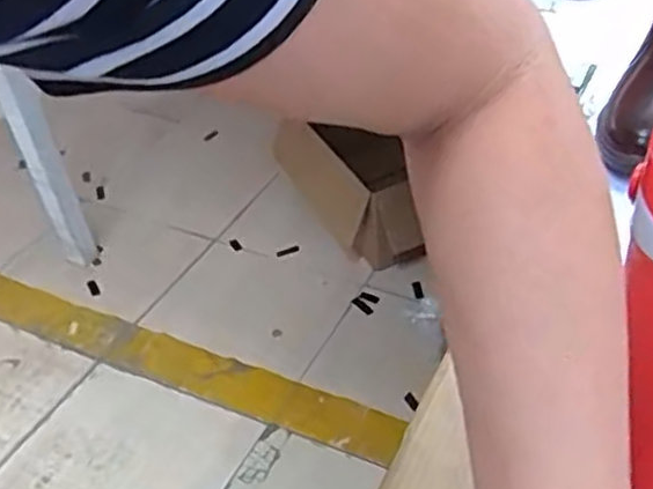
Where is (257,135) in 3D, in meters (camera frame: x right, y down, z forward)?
(-0.177, -0.285, 1.959)

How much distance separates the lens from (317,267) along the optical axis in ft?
5.62

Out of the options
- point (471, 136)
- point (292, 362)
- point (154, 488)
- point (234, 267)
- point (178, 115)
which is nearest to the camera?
point (471, 136)

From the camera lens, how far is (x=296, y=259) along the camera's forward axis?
1.75 meters

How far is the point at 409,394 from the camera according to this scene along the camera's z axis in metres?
1.44

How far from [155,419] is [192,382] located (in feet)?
0.33

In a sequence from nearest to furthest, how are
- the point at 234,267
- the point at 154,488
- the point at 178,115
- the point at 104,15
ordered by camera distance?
the point at 104,15 < the point at 154,488 < the point at 234,267 < the point at 178,115

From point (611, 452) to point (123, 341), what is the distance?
145.6 centimetres

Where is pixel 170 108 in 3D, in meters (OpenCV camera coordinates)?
(-0.444, -0.394, 2.194)

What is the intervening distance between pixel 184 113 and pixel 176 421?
1.04 meters

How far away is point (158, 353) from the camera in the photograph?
156.0cm

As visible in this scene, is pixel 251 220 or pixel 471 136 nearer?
pixel 471 136

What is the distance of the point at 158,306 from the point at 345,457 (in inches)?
24.57

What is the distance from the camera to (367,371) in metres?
1.52

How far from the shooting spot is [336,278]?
1.69 metres

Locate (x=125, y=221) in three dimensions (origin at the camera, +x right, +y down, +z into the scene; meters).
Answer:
(-0.495, -0.057, 1.904)

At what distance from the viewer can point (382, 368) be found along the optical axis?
59.57 inches

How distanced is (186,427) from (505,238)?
127.3 cm

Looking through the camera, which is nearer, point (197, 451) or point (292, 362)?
point (197, 451)

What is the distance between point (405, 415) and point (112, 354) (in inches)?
24.11

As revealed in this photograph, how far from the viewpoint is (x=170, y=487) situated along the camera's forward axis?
134.0 centimetres

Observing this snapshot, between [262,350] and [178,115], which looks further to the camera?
[178,115]

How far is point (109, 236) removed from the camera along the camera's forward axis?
187.6 centimetres
